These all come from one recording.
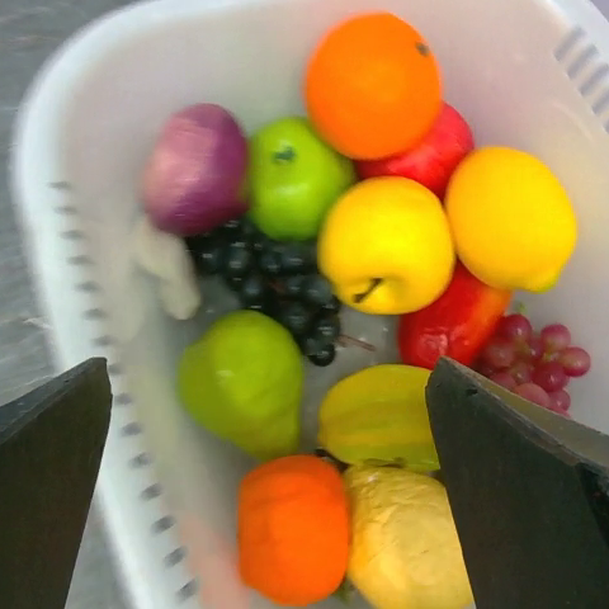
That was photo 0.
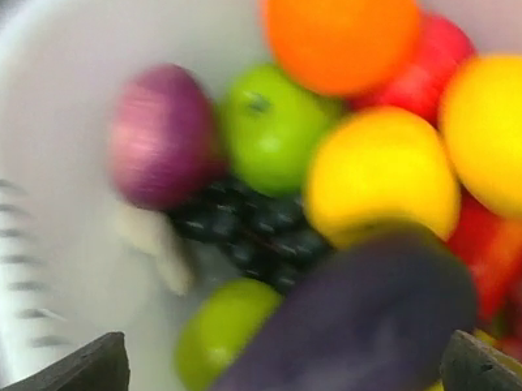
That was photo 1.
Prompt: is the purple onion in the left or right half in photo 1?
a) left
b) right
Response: a

